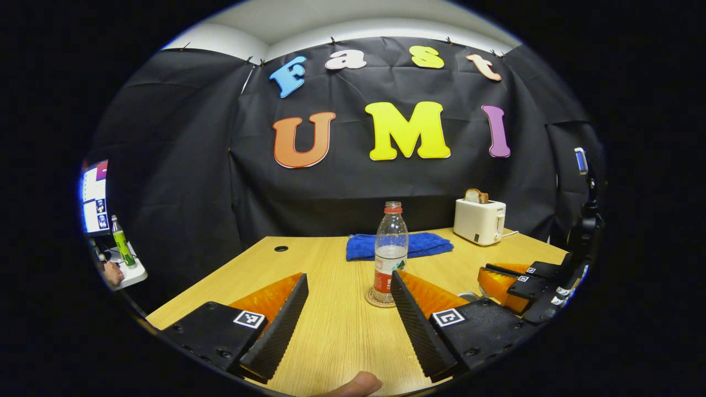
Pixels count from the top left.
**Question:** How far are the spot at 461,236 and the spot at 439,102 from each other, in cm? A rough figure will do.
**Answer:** roughly 67cm

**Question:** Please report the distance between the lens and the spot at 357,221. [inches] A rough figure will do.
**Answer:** 28in or so.

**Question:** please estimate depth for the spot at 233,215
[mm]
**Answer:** That's 736mm.

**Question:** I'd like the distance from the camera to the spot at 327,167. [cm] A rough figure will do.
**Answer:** Approximately 70cm.

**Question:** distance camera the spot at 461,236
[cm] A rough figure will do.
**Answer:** It's roughly 57cm from the lens.

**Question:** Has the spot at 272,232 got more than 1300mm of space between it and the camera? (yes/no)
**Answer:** No.

